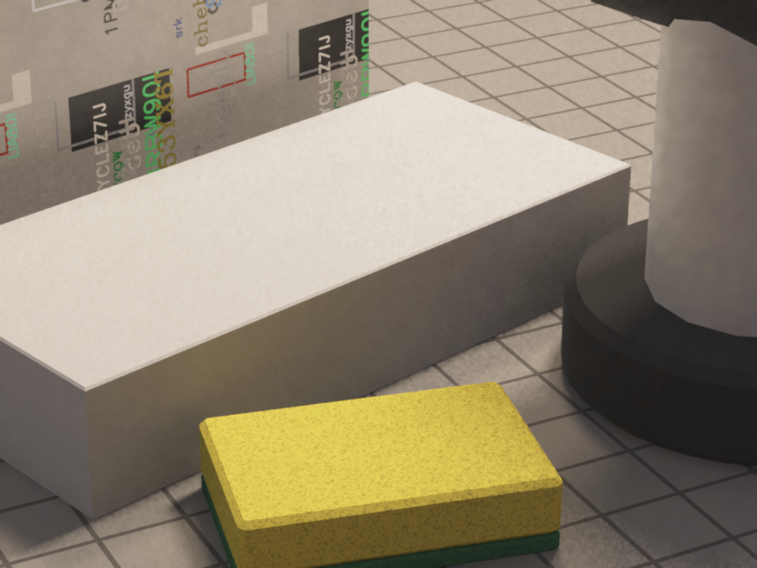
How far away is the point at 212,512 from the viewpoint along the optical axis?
0.69 m

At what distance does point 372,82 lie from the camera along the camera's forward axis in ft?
3.37

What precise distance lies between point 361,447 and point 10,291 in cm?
13.5

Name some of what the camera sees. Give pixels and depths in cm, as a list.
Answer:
- sponge [381, 482]: 66.0 cm

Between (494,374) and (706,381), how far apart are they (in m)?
0.09

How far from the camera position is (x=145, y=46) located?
32.93 inches

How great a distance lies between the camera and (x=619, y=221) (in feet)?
2.72

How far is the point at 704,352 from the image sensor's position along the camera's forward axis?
71.6 centimetres

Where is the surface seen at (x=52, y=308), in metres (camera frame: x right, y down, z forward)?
(-0.107, 0.008, 0.714)

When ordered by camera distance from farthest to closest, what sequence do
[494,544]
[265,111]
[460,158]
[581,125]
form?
[581,125], [265,111], [460,158], [494,544]

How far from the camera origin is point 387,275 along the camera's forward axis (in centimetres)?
74.6

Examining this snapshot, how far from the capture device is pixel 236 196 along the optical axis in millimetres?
794

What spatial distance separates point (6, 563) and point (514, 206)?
23.2 centimetres

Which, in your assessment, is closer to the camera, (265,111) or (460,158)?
(460,158)

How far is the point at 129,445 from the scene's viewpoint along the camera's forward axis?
687mm

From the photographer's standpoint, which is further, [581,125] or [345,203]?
[581,125]

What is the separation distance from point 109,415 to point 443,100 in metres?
0.26

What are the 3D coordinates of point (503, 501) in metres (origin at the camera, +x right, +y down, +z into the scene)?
(0.038, 0.066, 0.660)
